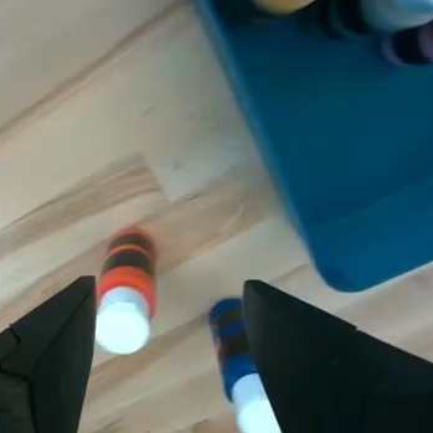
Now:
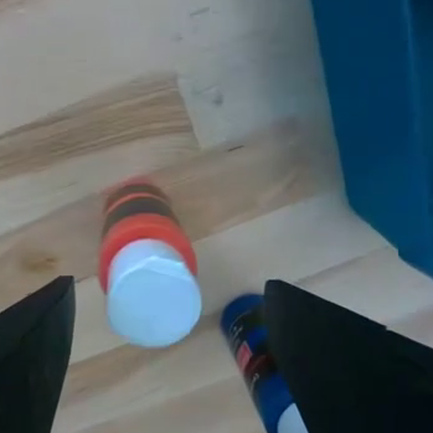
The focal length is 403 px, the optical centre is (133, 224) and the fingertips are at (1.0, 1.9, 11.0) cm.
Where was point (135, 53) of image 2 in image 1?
[111, 144]
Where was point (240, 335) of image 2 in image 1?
[216, 332]
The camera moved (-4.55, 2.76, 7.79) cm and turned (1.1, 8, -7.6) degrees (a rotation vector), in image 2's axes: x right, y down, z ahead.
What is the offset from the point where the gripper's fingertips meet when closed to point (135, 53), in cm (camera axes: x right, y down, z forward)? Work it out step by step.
Match in image 1: (111, 144)
Lens distortion: small
With the camera's turn undone = (111, 144) rotated by (-1.1, -8, 7.6) degrees = (65, 145)
Shift in y = 145 - 53 = 92 px
Pixels from centre = 145 - 224 = -79 px
Depth = (focal length * move down - pixels from centre * move ahead) / shift = (403 * 2.76 - (-79) * 7.79) / 92 = (1112.28 - (-615.41)) / 92 = 1727.69 / 92 = 18.8 cm
Right of the camera = (x - centre x) * depth / focal length = (135 - 133) * 18.8 / 403 = 0.1 cm
Down from the camera = (y - centre y) * depth / focal length = (53 - 224) * 18.8 / 403 = -8.0 cm
Offset = (right, down, depth) - fingertips = (0.1, -8.0, 18.8) - (1.0, 1.9, 11.0) = (-0.9, -9.9, 7.8) cm
Would the fingertips close on that exact spot? no
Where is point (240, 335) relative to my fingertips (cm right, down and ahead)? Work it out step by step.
Match in image 1: (216, 332)
Lens distortion: small
With the camera's turn undone = (216, 332) rotated by (-1.1, -8, 7.6) degrees = (144, 345)
Shift in x = 144 - 240 = -96 px
Pixels from centre = 144 - 133 = 11 px
Depth = (focal length * move right - pixels from centre * move ahead) / shift = (403 * (-4.55) - 11 * 7.79) / (-96) = (-1833.65 - 85.69) / (-96) = -1919.34 / (-96) = 20.0 cm
Right of the camera = (x - centre x) * depth / focal length = (240 - 133) * 20.0 / 403 = 5.3 cm
Down from the camera = (y - centre y) * depth / focal length = (335 - 224) * 20.0 / 403 = 5.5 cm
Offset = (right, down, depth) - fingertips = (5.3, 5.5, 20.0) - (1.0, 1.9, 11.0) = (4.3, 3.6, 9.0) cm
Would the fingertips close on that exact spot? no
